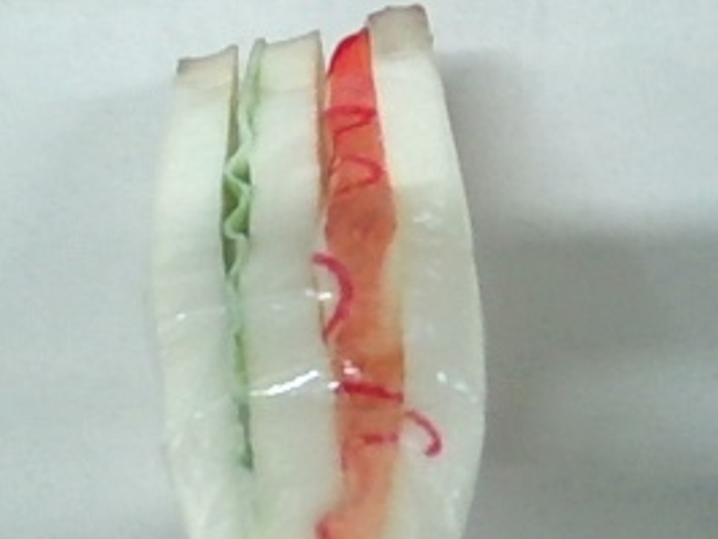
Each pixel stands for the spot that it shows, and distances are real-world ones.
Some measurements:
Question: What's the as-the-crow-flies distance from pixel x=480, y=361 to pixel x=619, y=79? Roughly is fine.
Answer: 10 cm

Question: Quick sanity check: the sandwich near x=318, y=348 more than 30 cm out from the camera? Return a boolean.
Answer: false

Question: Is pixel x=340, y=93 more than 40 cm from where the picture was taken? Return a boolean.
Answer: false

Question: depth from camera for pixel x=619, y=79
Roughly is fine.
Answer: 23 cm

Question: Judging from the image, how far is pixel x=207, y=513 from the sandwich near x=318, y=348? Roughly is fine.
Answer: 3 cm

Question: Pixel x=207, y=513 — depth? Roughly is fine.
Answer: 15 cm

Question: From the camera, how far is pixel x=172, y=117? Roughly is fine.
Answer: 19 cm

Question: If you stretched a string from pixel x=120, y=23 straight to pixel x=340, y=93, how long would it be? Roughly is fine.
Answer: 7 cm

